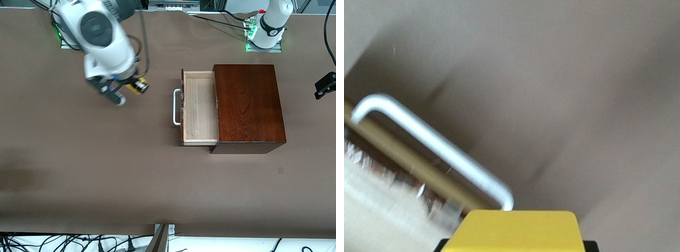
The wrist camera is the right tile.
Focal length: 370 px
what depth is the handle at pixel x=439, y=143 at about 34.3 centimeters
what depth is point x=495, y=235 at about 14.0 centimeters
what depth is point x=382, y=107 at about 33.0 centimeters
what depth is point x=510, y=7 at about 44.3 centimeters
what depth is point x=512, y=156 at about 49.8 centimeters
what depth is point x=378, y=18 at about 45.1 centimeters
